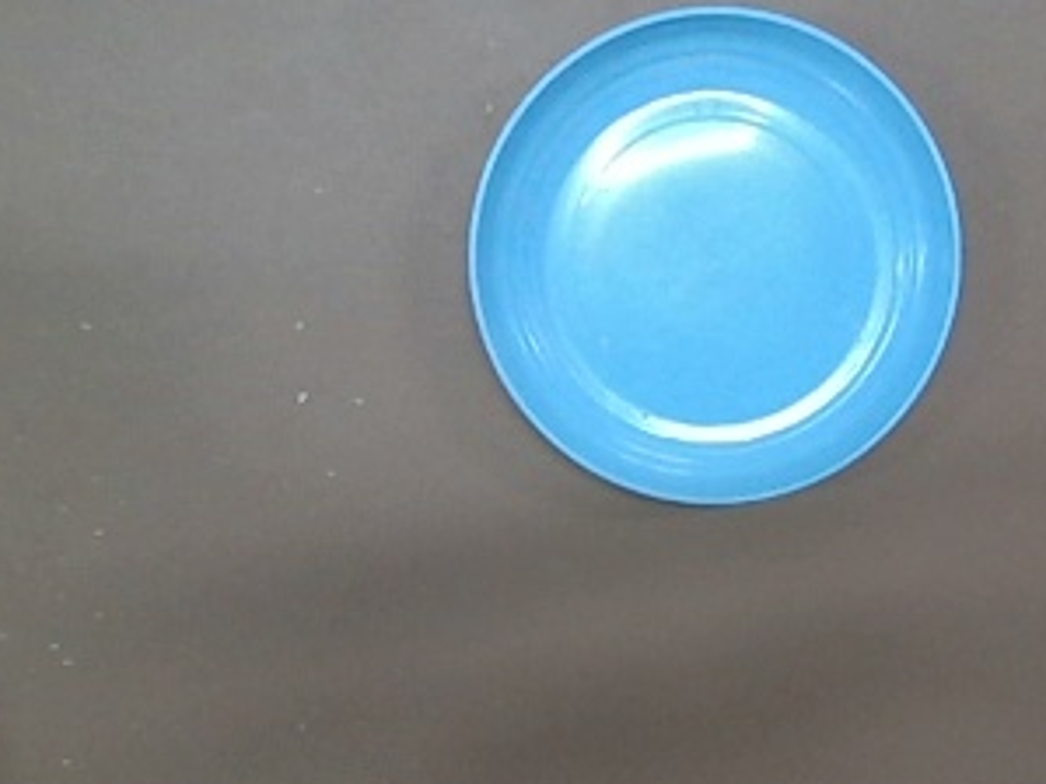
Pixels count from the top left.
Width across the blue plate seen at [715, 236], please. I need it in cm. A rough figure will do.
Probably around 20 centimeters.
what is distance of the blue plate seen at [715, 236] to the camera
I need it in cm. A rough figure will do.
Approximately 56 centimeters.
